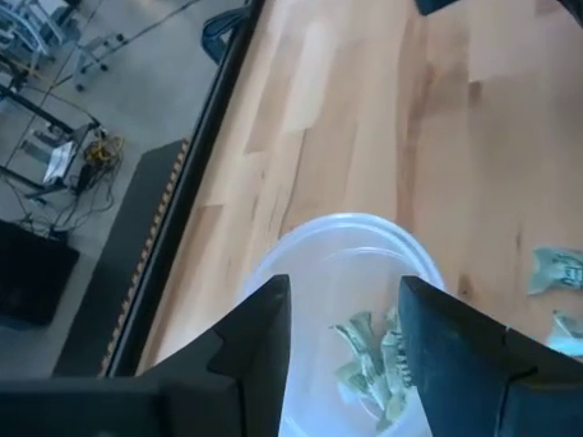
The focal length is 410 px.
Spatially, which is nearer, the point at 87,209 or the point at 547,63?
the point at 547,63

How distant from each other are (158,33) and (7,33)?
3.943 ft

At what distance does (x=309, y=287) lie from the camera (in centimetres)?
21.8

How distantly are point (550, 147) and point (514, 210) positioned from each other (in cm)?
4.4

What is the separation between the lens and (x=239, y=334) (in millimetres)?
72

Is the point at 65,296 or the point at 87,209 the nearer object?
the point at 65,296

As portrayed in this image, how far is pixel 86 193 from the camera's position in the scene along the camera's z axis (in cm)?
277.9

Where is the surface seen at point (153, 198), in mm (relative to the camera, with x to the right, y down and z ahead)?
(-724, -108, 2207)

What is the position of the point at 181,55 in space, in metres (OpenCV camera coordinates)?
(-0.749, -1.118, 2.859)

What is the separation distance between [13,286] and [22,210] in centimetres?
87.9

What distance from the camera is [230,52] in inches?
19.68

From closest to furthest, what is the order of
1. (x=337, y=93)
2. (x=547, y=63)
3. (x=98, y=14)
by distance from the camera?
1. (x=547, y=63)
2. (x=337, y=93)
3. (x=98, y=14)

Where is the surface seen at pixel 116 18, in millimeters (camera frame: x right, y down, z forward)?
(-1681, -1930, 4034)

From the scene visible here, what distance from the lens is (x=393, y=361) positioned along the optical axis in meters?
0.199

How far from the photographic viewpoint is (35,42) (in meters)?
3.489

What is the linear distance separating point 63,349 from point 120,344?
2053mm

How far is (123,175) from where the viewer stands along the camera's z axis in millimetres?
2567

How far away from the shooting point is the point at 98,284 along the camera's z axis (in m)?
2.159

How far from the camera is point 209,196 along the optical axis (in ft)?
1.364

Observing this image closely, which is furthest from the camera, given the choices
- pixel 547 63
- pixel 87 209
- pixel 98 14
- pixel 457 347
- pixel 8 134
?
pixel 98 14

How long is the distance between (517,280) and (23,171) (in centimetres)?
365.9

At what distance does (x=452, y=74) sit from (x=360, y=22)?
139 mm

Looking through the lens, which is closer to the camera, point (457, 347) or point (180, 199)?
point (457, 347)
